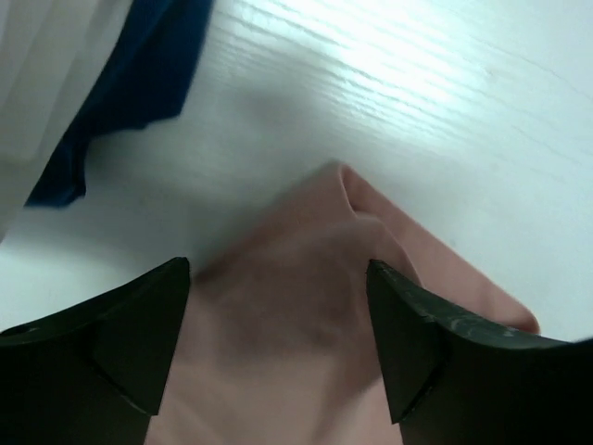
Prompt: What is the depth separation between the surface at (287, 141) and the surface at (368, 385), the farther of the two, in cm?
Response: About 3.0 centimeters.

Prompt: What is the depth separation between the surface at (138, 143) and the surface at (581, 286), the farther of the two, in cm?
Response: About 2.3 centimeters.

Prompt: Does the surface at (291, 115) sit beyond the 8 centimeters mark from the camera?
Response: Yes.

